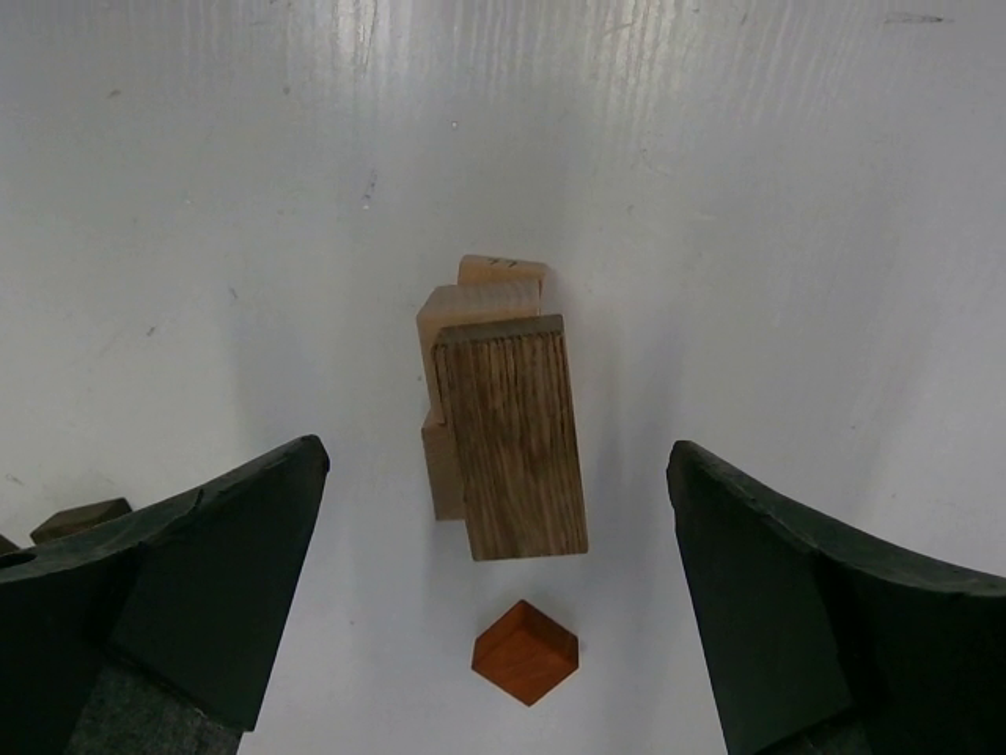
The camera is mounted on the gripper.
In reality, the grained wood block at pixel (500,370) is 27 mm wide.
Of the two, the grained wood block at pixel (500,370) and the dark brown block at pixel (82,515), the one nearest the camera is the grained wood block.
Judging from the image, the grained wood block at pixel (500,370) is about 59 mm long.
The depth of the light tan block at pixel (437,444) is 150 mm.
